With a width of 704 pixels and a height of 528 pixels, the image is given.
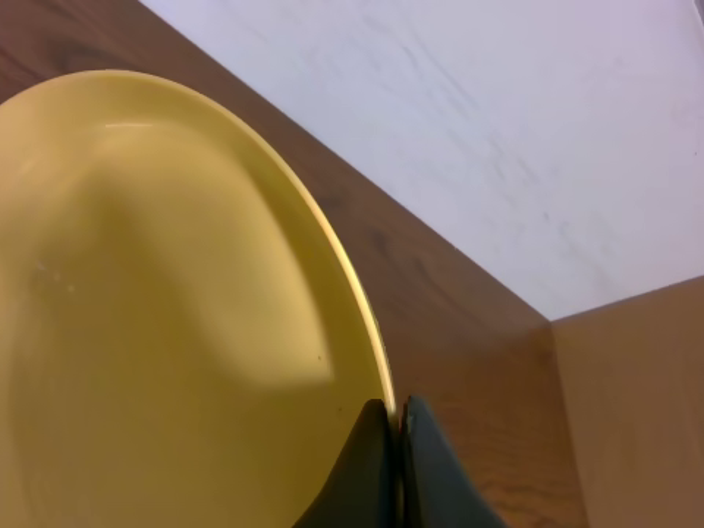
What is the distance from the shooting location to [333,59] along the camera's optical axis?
0.45 metres

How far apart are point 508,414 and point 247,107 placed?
483 mm

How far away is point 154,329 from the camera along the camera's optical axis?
0.394 feet

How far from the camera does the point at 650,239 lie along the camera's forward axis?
63.5cm

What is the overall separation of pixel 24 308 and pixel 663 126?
0.57m

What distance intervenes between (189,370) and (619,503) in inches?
29.03

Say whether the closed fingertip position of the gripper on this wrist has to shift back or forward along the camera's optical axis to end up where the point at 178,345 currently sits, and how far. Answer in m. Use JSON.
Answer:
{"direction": "forward", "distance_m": 0.023}

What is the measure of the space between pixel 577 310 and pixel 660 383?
0.18 m

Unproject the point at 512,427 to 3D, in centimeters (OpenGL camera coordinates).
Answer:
(20.9, -21.2, -60.4)

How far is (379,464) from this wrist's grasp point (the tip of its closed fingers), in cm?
2.7

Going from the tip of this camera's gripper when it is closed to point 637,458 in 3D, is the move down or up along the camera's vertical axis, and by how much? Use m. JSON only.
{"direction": "down", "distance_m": 0.243}

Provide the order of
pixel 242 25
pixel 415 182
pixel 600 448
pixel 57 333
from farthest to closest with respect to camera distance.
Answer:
pixel 600 448 → pixel 415 182 → pixel 242 25 → pixel 57 333

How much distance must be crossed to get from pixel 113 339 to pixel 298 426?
0.05 metres

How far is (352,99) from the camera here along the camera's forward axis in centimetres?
49.0

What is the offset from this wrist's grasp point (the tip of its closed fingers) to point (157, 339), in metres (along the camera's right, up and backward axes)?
(-0.054, 0.016, -0.025)

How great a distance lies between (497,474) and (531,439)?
4.59 inches

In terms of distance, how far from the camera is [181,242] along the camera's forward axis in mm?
114

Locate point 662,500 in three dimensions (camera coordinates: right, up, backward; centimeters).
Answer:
(41.8, -32.0, -61.1)

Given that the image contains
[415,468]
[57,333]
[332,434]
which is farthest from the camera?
[57,333]

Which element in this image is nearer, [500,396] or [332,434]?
[332,434]

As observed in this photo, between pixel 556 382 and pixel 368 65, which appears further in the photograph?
pixel 556 382

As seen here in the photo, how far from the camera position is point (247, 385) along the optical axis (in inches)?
4.38

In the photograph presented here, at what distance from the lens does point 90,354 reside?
0.419 ft

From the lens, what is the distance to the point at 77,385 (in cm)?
12.9

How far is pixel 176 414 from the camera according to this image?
0.392 feet

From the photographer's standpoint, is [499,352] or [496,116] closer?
[496,116]

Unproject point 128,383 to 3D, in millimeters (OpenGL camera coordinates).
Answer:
(-56, -30, -124)
